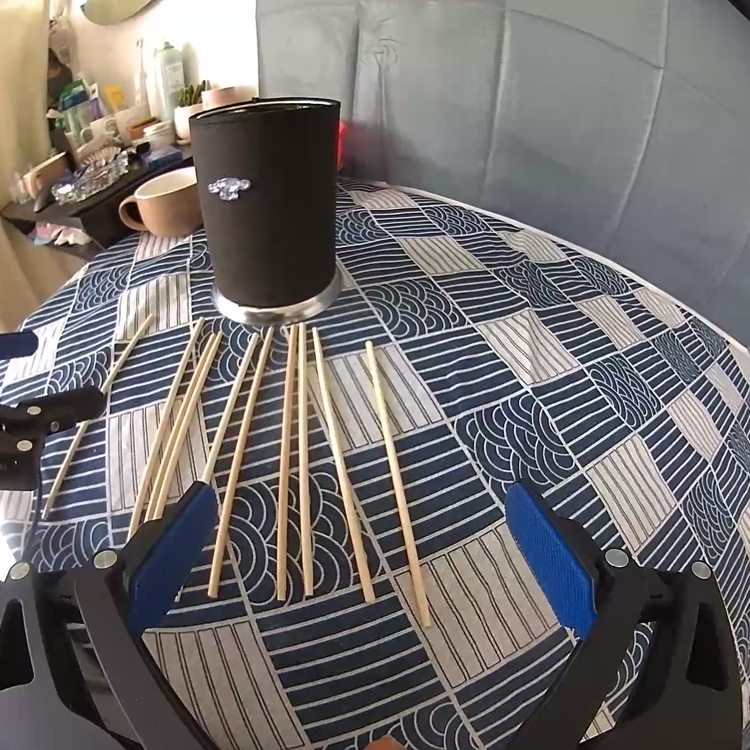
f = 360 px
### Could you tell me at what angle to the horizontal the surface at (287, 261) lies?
approx. 90°

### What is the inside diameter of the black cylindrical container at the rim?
approx. 98 mm

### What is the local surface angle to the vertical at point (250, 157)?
approx. 2°

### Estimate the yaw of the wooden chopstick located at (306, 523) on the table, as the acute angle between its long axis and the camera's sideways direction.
approx. 83°

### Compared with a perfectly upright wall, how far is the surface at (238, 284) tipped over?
approx. 0°

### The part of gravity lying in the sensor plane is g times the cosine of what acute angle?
approx. 50°

